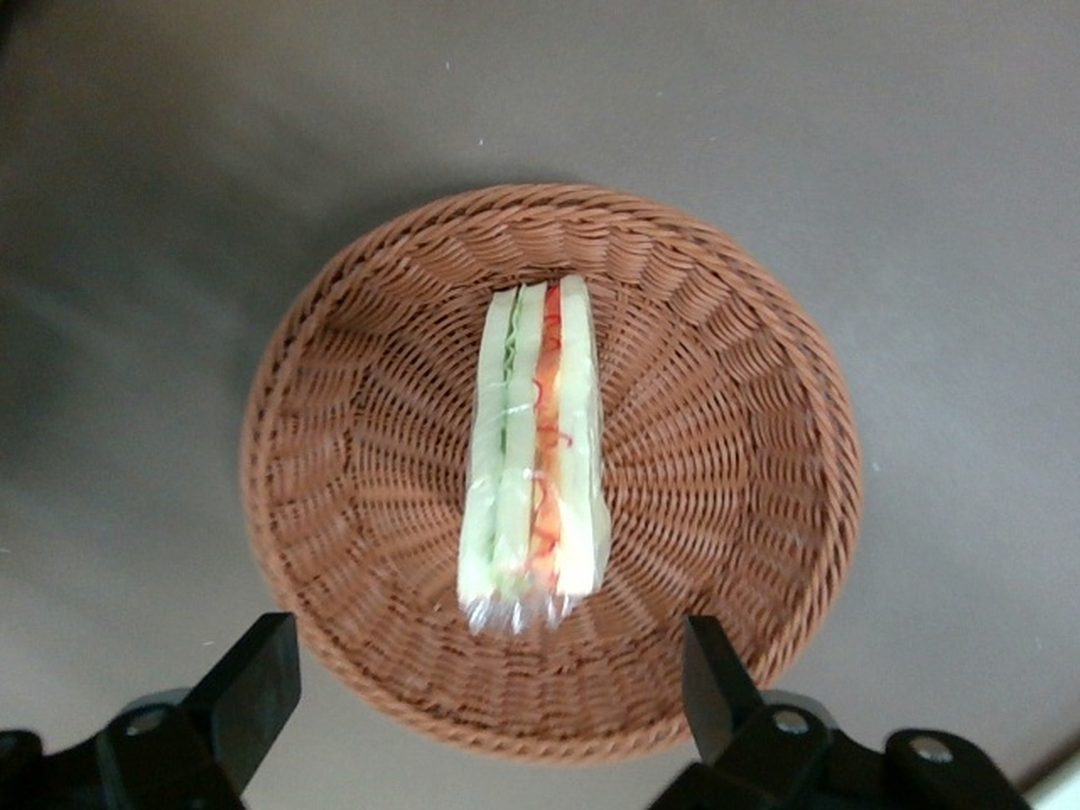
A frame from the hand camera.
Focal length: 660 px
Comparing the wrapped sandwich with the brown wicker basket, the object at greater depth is the brown wicker basket.
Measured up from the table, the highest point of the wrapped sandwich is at 12.8 centimetres.
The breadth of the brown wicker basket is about 28.8 centimetres.
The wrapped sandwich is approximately 5.1 centimetres in width.
